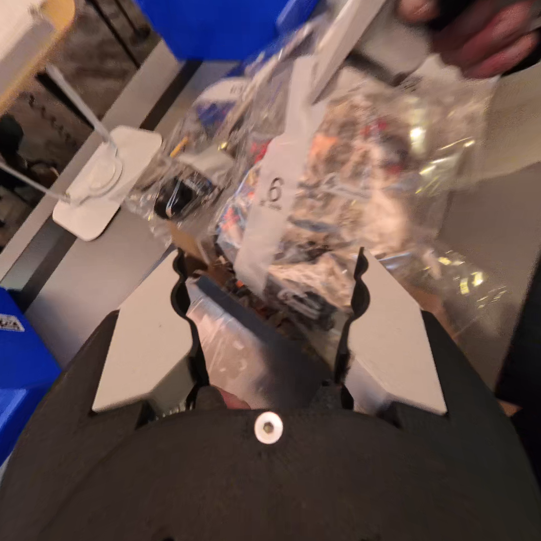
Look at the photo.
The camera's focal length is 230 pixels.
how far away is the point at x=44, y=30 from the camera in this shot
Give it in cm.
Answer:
27.4 centimetres
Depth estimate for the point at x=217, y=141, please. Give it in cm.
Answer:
30.3 centimetres
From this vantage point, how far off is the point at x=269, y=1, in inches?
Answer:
12.3 inches
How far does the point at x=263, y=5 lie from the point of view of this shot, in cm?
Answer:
31.9 centimetres
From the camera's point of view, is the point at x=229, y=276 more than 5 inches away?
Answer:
Yes
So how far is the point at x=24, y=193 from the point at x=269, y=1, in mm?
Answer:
2524 millimetres
